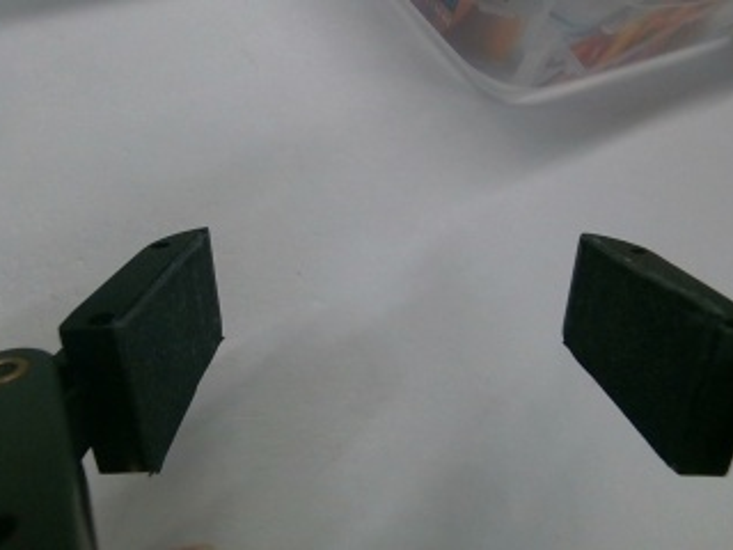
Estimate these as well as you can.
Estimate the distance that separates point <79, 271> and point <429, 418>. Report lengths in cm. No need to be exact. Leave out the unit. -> 10
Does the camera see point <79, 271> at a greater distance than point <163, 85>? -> Nope
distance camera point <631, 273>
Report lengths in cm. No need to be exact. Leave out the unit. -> 9
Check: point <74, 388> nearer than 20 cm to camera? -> Yep
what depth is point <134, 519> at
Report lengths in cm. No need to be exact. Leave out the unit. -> 10
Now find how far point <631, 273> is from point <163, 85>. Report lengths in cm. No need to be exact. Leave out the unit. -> 15
